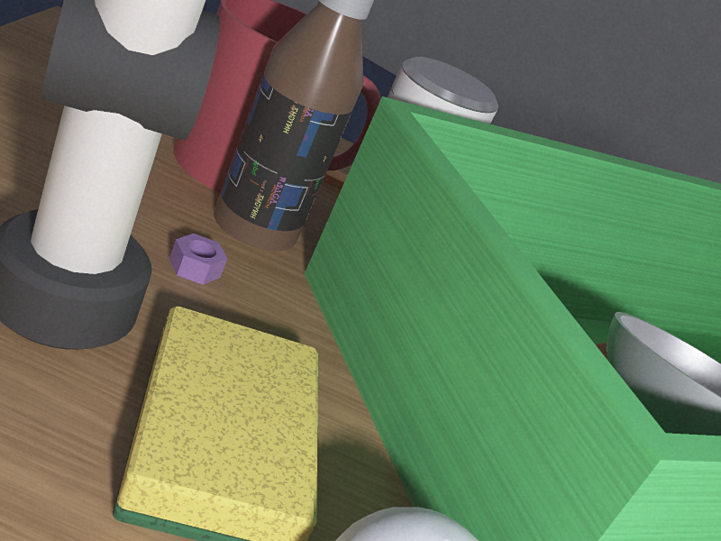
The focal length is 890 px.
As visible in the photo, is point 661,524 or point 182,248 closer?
point 661,524

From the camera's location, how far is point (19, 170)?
0.503 metres

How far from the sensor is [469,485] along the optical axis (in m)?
0.368

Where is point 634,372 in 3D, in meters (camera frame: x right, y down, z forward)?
(0.121, 0.045, 0.392)

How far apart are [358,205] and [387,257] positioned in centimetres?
4.7

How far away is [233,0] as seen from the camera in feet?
1.878

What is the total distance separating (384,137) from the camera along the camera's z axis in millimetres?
468

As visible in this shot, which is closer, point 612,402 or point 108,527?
point 612,402

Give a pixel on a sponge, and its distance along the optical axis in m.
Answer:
[224, 435], 0.356 m

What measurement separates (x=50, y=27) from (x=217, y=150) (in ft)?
0.737

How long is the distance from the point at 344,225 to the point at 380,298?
6.2 cm

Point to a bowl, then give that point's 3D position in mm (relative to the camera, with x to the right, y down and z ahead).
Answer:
[664,380], at (130, 47, 379)

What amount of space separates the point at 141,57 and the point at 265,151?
174mm

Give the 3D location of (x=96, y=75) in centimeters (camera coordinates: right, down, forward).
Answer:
(-9.9, -7.4, 33.4)

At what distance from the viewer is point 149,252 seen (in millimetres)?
487

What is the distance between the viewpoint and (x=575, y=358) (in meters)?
0.324

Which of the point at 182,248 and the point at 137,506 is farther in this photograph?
the point at 182,248

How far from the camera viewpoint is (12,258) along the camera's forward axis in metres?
0.380

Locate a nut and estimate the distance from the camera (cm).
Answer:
(197, 259), 47.5 cm

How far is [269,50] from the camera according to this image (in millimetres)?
527

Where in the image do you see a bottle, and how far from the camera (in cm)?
[294,126], 49.6 cm
